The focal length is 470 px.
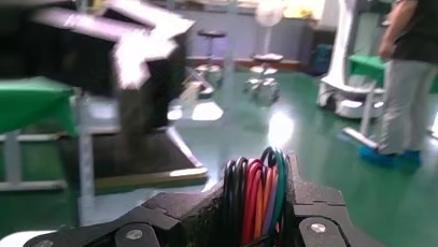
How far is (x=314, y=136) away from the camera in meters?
4.00

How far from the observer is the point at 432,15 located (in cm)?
310.5

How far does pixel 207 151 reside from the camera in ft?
10.47

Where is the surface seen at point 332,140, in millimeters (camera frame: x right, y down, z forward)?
(959, 144, 3913)

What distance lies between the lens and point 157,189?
182.0 centimetres

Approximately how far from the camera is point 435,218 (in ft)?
8.80

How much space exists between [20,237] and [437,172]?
10.444 feet

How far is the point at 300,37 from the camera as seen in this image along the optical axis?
642.5cm

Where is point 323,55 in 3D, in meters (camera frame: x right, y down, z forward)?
(1.394, -0.901, 6.297)

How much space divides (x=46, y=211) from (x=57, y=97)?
1.15 meters

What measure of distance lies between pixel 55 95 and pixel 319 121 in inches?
131.46

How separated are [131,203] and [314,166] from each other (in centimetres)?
189.5

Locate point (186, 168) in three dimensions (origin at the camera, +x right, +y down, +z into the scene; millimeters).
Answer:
(-130, 185, 1921)

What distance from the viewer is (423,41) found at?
3157 mm

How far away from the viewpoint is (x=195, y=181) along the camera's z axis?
6.179 feet

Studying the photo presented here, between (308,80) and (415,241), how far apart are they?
12.597 feet

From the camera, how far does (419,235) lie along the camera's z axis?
2476mm
